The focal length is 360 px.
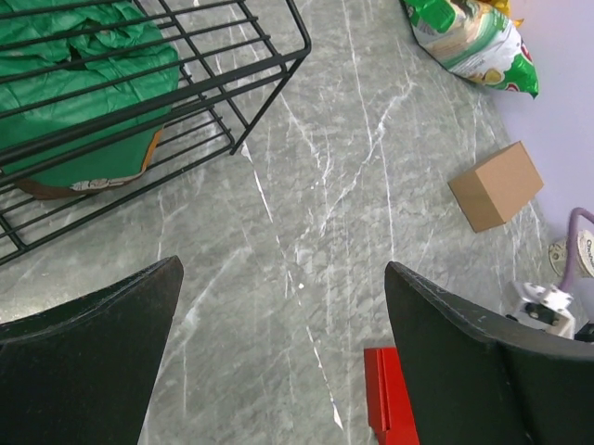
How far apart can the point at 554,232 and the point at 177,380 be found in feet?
2.470

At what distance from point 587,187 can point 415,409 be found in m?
0.780

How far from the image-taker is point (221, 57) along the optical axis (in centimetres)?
43.0

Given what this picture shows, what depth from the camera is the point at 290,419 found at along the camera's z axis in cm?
34.8

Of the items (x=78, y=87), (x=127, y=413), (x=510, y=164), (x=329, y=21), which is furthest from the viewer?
(x=510, y=164)

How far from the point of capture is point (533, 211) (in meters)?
0.699

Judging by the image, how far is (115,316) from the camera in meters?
0.097

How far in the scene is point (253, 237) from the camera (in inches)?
15.15

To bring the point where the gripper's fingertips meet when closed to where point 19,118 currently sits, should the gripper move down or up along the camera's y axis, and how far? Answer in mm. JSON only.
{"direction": "up", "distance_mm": 76}

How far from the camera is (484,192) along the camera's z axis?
1.775 feet

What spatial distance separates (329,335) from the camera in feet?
1.299

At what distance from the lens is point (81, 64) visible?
221 millimetres

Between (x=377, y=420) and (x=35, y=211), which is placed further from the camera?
(x=377, y=420)

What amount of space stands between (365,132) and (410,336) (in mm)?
443

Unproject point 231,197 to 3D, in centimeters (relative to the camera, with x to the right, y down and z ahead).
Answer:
(-6.8, -2.9, 38.5)

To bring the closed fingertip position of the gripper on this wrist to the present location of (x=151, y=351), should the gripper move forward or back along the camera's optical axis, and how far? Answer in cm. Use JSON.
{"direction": "back", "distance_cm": 2.9}

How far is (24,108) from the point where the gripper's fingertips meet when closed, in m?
0.163

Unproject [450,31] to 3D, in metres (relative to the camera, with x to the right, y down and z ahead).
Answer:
(0.252, -0.314, 0.584)

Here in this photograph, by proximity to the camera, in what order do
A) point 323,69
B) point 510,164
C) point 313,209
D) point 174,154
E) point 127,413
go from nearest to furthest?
point 127,413 < point 174,154 < point 313,209 < point 323,69 < point 510,164

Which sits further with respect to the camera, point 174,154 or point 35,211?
point 174,154

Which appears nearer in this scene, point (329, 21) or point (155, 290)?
point (155, 290)

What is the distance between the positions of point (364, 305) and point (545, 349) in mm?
378

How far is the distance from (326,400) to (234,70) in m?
0.321

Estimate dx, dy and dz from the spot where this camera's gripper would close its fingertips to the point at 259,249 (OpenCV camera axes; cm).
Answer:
(-3.2, 0.9, 23.4)

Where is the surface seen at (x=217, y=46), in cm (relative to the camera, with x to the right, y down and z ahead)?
(-9.3, -21.3, 43.2)

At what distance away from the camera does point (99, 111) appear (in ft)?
0.705

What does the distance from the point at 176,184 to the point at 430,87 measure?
1.628 ft
